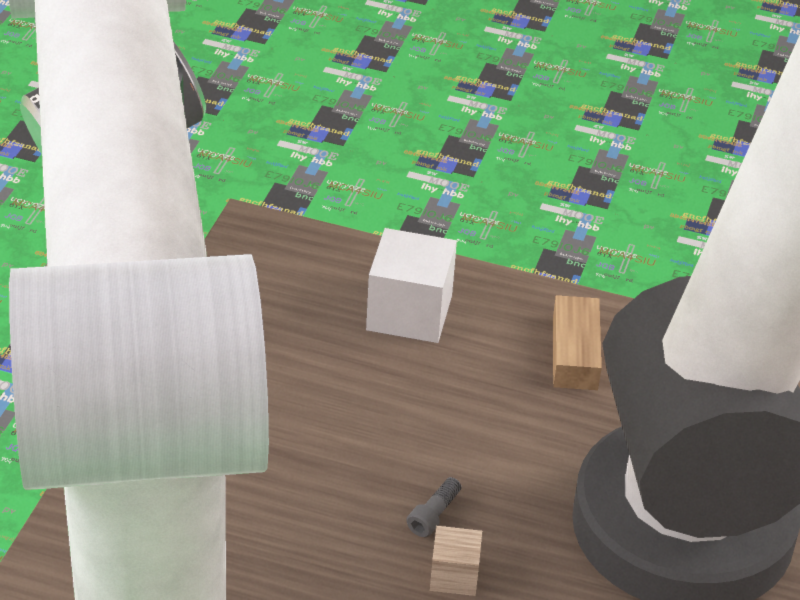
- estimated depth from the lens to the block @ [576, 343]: 1.38 m
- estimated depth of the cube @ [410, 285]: 1.38 m
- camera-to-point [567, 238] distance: 2.87 m
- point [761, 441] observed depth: 1.15 m
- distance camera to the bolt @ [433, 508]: 1.27 m
